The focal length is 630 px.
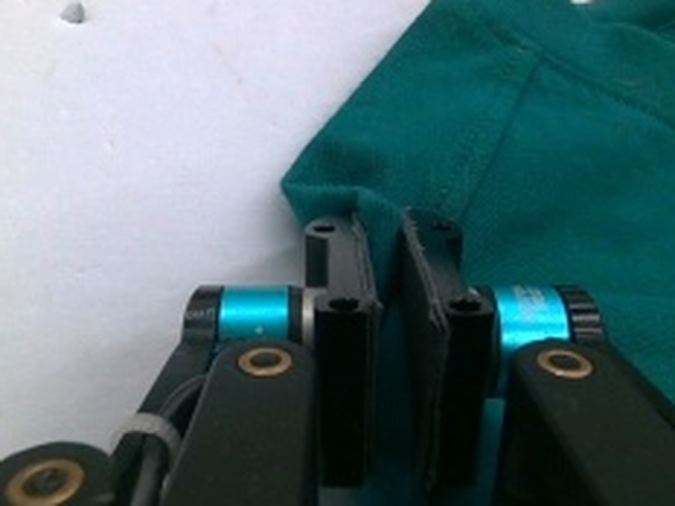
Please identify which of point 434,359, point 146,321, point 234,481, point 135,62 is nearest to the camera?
point 234,481

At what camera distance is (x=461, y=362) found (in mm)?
78

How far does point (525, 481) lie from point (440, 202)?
51 mm

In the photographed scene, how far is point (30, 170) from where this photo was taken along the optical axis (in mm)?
115

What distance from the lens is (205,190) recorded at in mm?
119

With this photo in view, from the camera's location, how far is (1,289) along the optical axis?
10.2 centimetres

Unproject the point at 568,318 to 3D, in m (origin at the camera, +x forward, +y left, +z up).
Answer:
(0.083, -0.030, -0.009)

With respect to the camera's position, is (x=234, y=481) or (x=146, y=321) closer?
(x=234, y=481)

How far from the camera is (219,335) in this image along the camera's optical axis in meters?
0.083

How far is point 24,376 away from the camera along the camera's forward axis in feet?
0.313

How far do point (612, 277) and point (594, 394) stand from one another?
0.047 metres

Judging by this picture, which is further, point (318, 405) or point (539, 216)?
point (539, 216)

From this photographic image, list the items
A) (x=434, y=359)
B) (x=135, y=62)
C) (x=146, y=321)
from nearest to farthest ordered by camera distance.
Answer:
(x=434, y=359)
(x=146, y=321)
(x=135, y=62)

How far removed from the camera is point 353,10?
15.5cm

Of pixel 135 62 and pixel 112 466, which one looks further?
pixel 135 62

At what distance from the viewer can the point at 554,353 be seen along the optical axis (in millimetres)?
74

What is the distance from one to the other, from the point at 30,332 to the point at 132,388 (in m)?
0.019

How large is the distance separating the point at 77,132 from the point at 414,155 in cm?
6.5

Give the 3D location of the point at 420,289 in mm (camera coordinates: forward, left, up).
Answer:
(84, -11, -5)

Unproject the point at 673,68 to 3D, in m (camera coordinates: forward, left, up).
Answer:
(0.145, -0.076, 0.042)

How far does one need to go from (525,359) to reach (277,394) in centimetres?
2.9

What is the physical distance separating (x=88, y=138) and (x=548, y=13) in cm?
10.4

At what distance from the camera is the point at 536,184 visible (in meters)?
0.115
